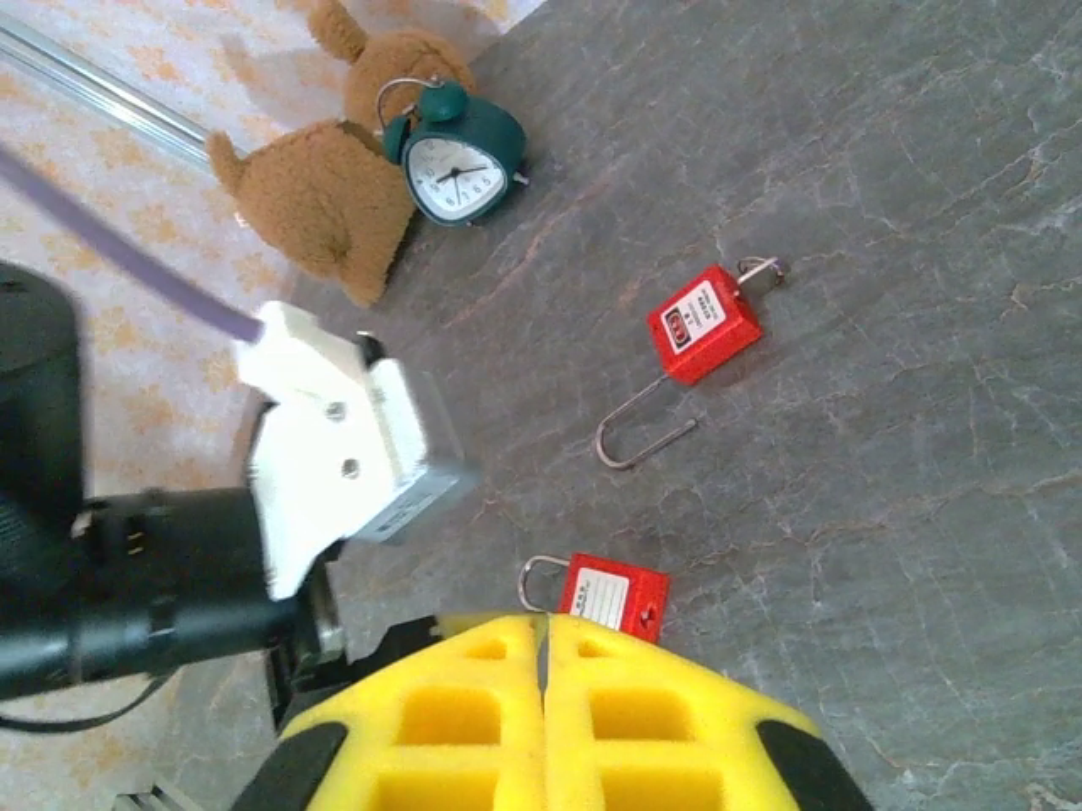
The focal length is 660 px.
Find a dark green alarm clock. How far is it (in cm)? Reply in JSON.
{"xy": [457, 144], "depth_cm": 47.3}
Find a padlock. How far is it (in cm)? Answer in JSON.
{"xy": [617, 595], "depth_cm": 29.1}
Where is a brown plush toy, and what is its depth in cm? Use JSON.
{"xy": [322, 195], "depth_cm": 55.0}
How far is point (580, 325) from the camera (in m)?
0.402
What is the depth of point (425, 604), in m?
0.419
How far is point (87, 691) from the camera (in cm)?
66.5
